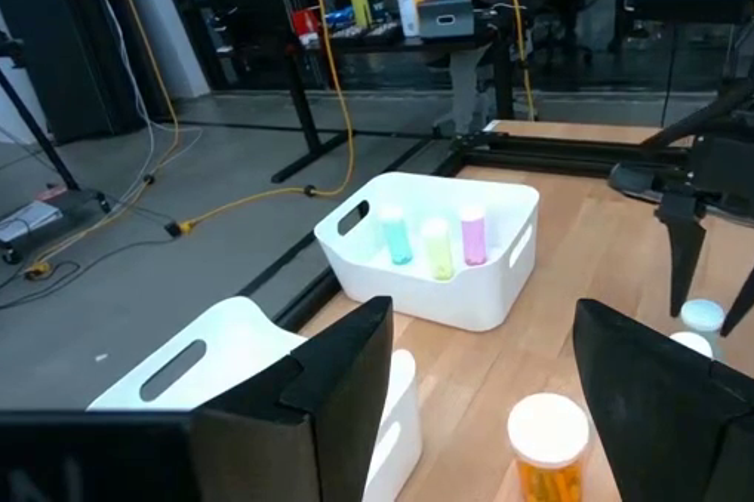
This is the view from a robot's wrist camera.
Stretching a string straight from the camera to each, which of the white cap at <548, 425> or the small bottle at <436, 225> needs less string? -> The white cap.
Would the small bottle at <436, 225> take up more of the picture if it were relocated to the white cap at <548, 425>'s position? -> Yes.
